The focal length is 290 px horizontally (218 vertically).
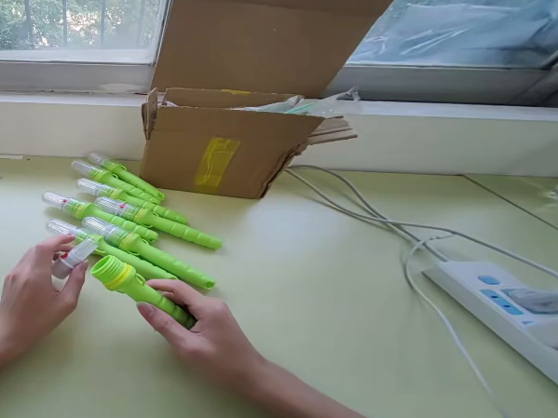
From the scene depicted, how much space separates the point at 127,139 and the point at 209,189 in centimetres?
20.2

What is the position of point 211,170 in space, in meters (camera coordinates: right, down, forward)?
(-0.084, -0.076, 0.484)

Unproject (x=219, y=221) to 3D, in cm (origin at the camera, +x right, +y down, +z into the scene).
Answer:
(-8.6, 3.3, 56.2)

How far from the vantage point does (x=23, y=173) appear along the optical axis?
398mm

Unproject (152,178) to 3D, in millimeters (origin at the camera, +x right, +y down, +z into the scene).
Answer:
(-173, -62, 465)

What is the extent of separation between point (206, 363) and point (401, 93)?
0.666 meters

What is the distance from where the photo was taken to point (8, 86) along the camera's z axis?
35.8 cm

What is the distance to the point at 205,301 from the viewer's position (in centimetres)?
28.3

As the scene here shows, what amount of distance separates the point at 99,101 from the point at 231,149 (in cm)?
26.6

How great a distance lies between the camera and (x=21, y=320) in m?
0.202

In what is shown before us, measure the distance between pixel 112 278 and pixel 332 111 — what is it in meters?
0.438

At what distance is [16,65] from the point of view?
346 millimetres

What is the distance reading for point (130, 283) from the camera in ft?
0.845

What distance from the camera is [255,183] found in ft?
1.749

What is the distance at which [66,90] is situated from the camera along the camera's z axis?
1.364 ft

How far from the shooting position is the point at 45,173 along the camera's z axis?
42.6cm
